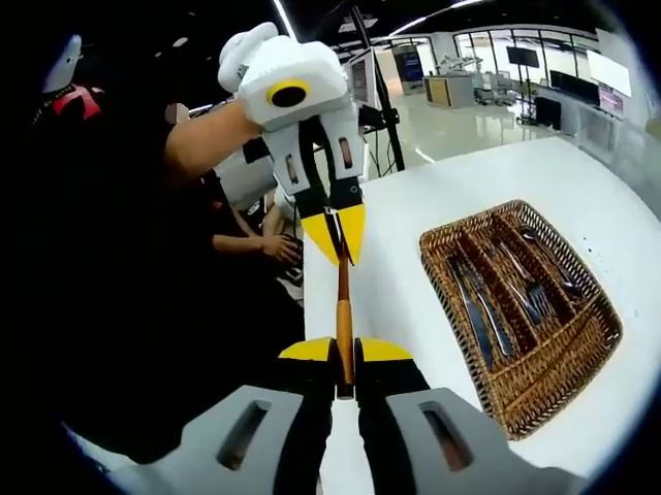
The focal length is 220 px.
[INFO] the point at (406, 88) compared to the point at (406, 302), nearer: the point at (406, 302)
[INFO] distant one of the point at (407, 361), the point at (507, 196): the point at (507, 196)
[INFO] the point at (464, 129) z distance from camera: 283.8 centimeters
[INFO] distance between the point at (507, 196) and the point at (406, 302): 37.5 centimeters
